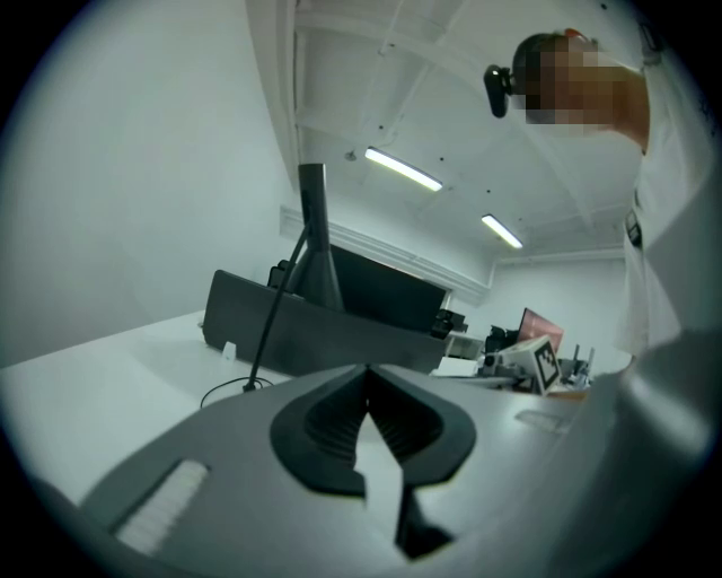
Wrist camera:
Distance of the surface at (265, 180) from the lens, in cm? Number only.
184.7
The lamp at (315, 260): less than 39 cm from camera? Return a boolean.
True
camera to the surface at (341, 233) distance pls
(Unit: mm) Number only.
3158
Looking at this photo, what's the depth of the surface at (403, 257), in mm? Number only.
3408
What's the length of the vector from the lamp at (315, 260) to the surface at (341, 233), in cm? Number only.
302.2
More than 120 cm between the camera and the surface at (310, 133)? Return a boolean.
True
